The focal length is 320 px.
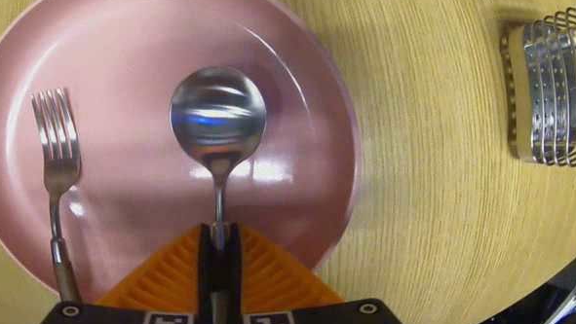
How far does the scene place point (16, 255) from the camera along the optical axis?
0.13m

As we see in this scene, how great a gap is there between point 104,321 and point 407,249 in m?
0.17

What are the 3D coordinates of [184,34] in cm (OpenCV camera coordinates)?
(-5.1, -7.3, 14.3)

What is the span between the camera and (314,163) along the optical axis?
0.16 meters

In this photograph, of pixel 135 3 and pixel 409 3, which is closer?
pixel 135 3

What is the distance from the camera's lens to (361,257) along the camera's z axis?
183 millimetres

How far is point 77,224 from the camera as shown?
151mm

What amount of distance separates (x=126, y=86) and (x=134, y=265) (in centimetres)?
11.6

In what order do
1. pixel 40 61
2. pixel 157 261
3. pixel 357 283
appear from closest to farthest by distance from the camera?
pixel 157 261 < pixel 40 61 < pixel 357 283

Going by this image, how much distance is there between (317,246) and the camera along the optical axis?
0.501 feet

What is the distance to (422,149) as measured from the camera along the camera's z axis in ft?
0.58

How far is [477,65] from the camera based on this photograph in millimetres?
172

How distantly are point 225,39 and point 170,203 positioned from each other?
0.10 meters

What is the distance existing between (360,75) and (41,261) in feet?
0.72

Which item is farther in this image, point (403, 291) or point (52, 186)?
point (403, 291)

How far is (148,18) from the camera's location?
13.8 centimetres

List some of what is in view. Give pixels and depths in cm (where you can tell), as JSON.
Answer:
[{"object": "metal spoon", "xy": [217, 120], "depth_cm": 12.5}, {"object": "wire cutlery holder", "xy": [575, 90]}, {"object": "pink plate", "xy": [134, 20], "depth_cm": 13.7}, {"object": "metal fork", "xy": [57, 166], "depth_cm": 14.3}]

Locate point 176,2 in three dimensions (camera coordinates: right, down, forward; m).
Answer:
(-0.054, -0.092, 0.135)
